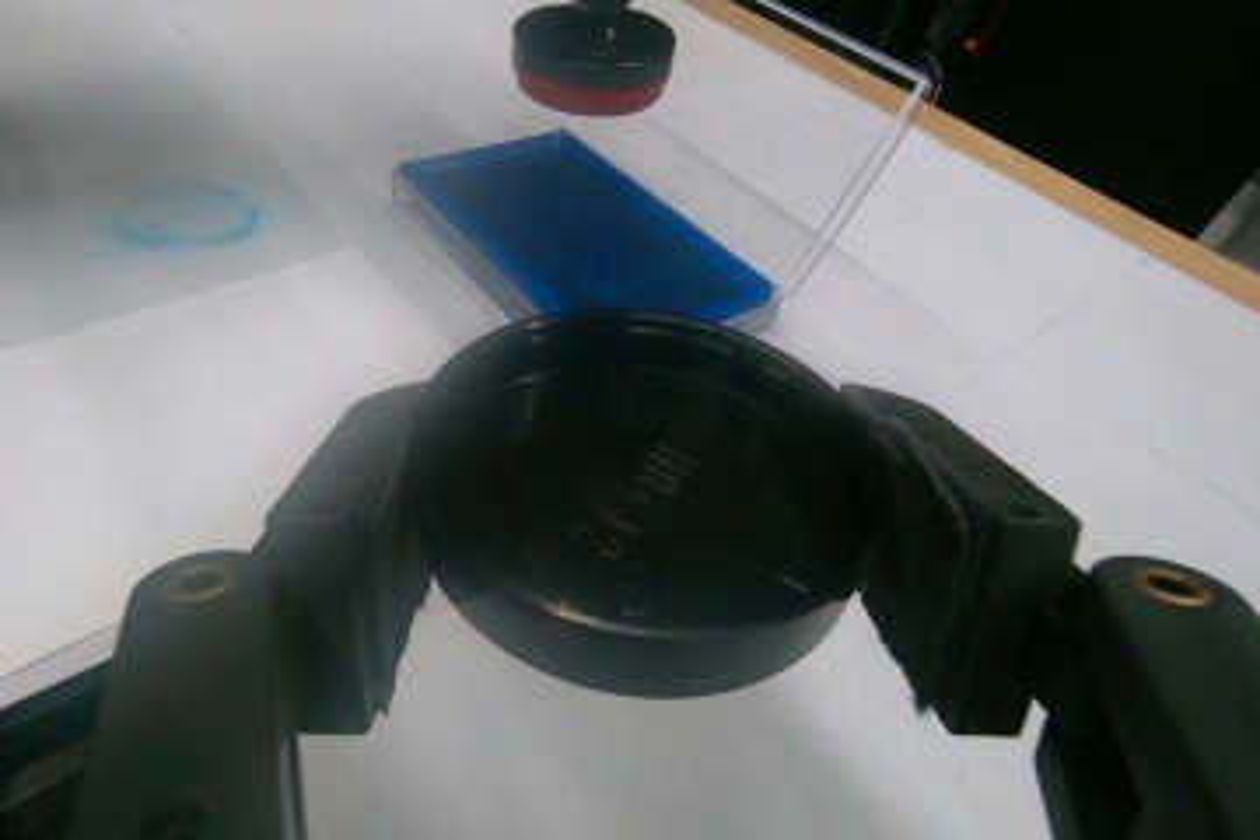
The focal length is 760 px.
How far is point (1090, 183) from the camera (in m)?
1.533
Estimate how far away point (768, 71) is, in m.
0.282
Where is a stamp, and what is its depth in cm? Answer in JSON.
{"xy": [593, 57], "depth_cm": 22.3}
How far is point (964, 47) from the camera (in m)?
1.698
